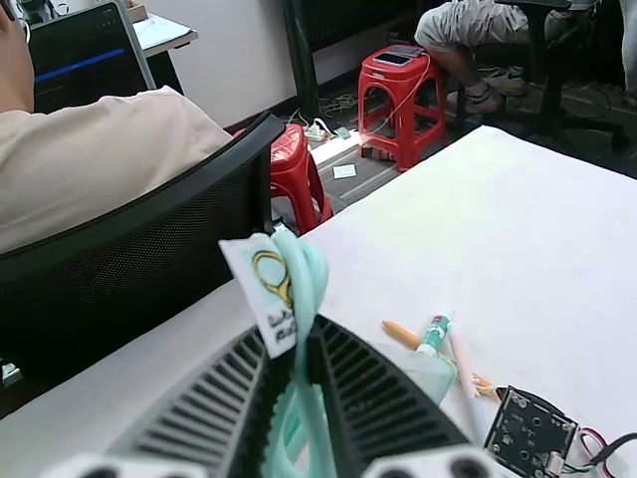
Input: does pixel (600, 104) sit closer to the lens than pixel (166, 382) does
A) No
B) Yes
Output: A)
Input: How far does pixel (585, 140) sit from the white tag at (260, 291)?
A) 26.4 ft
B) 13.9 ft
C) 7.3 ft
D) 3.8 ft
Output: C)
Input: Who's farther from the camera here, the white tag at (260, 291) or pixel (585, 140)?
A) the white tag at (260, 291)
B) pixel (585, 140)
Output: B)
Input: What distance is there between pixel (594, 134) and pixel (600, 104)?
A) 3.1 ft
B) 1.6 ft
C) 0.4 ft
D) 0.8 ft
Output: D)
Input: what's the real distance pixel (91, 398) to pixel (418, 446)
A) 1.8 ft
B) 2.7 ft
Output: A)
